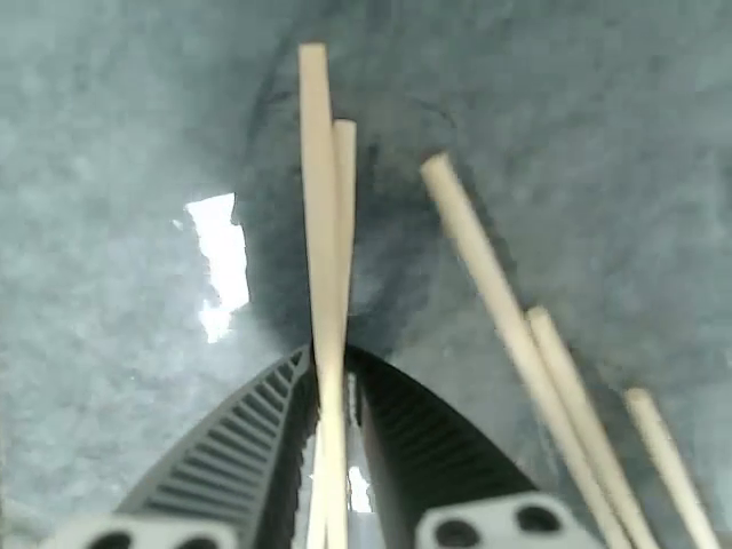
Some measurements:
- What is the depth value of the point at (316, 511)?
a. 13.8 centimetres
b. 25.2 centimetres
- a
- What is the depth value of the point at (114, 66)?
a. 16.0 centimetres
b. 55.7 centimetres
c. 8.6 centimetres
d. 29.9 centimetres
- c
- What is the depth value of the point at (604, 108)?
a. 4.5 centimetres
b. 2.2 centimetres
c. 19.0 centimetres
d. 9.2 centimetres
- d
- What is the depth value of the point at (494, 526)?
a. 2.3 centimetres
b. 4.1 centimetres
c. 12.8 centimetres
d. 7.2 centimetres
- d
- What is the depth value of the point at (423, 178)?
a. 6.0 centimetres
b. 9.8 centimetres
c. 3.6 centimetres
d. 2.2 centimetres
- b
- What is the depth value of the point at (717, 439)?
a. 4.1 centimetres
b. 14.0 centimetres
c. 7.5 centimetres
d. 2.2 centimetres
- b
